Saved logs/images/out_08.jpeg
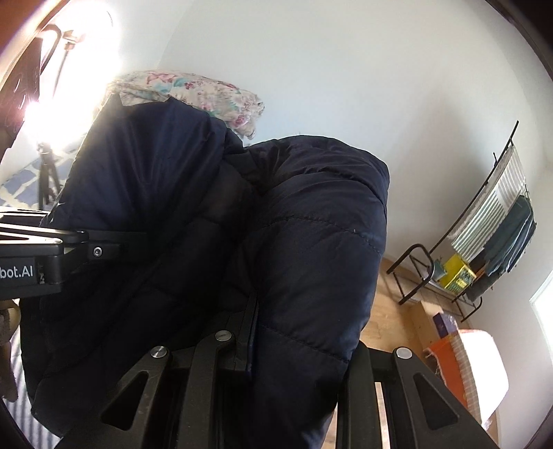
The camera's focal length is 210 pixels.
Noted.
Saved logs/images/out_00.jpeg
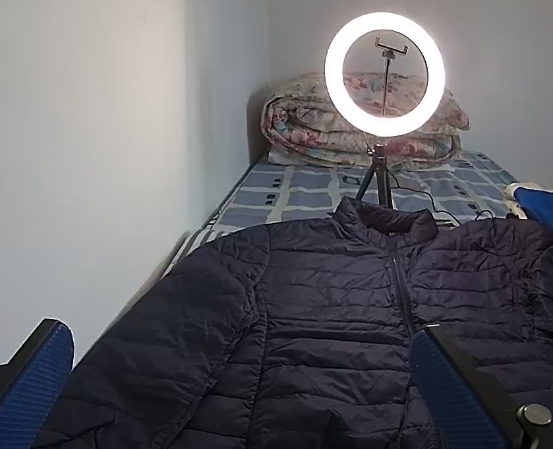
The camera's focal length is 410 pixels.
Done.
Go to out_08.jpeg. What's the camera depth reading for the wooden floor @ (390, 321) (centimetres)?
110.2 cm
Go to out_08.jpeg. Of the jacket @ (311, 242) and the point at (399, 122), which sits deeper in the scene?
the point at (399, 122)
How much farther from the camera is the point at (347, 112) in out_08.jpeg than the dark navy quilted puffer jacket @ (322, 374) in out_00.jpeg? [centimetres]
58.9 cm
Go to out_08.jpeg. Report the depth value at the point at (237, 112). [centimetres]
64.2 cm
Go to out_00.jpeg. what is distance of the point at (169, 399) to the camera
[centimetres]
42.0 cm
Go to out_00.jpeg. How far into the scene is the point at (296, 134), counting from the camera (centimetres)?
145.7 cm
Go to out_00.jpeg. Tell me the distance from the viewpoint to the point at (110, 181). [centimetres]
54.8 cm
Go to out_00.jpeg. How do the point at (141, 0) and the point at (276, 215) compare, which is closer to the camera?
the point at (141, 0)
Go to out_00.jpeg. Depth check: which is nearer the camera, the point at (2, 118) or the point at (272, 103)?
the point at (2, 118)
